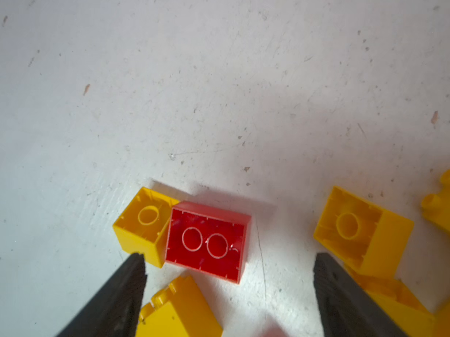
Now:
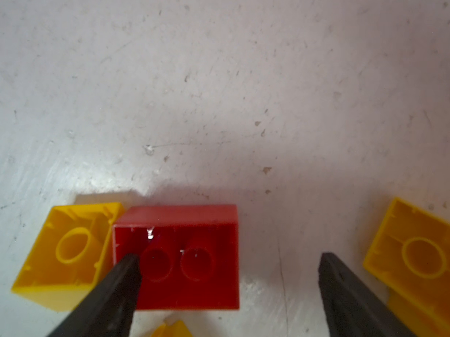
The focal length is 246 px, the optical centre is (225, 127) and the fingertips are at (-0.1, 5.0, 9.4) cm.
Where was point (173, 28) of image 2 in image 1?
[187, 80]
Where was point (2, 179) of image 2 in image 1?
[89, 177]
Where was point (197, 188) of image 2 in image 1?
[202, 182]
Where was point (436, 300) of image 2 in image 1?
[354, 254]
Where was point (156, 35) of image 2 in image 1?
[177, 85]
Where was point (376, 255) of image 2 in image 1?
[320, 228]
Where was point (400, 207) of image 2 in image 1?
[336, 192]
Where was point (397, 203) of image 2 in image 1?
[334, 189]
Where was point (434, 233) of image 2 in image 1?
[356, 208]
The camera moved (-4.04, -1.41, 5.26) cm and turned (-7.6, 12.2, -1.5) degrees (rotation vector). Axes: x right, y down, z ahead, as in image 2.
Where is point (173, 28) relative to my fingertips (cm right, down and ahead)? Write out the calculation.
Same point in image 1: (187, 80)
Lens distortion: small
Corrected for the turn = (187, 80) rotated by (7.6, -12.2, 1.5) degrees = (130, 39)
Disparity in x = 130 − 173 = -43 px
Pixels from centre = 130 − 225 = -95 px
Depth = (focal length × move right − pixels from centre × move ahead) / disparity = (246 × (-4.04) − (-95) × 5.26) / (-43) = (-993.84 − (-499.7)) / (-43) = -494.14 / (-43) = 11.5 cm
Right of the camera ≈ -2.5 cm
Down from the camera ≈ -4.3 cm
From the fingertips = (right, down, depth) − fingertips = (-2.5, -4.3, 11.5) − (-0.1, 5.0, 9.4) = (-2.4, -9.3, 2.1) cm
Would closing now pinch that exact spot? no
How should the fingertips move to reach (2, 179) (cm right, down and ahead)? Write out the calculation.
Same point in image 1: (89, 177)
Lens distortion: small
Corrected for the turn = (89, 177) rotated by (7.6, -12.2, 1.5) degrees = (13, 144)
Disparity in y = 144 − 179 = -35 px
Pixels from centre = 144 − 127 = 17 px
Depth = (focal length × move down − pixels from centre × move ahead) / disparity = (246 × (-1.41) − 17 × 5.26) / (-35) = (-346.86 − 89.42) / (-35) = -436.28 / (-35) = 12.5 cm
Right of the camera ≈ -11.4 cm
Down from the camera ≈ 2.5 cm
From the fingertips = (right, down, depth) − fingertips = (-11.4, 2.5, 12.5) − (-0.1, 5.0, 9.4) = (-11.3, -2.5, 3.1) cm
Would closing now pinch that exact spot? no
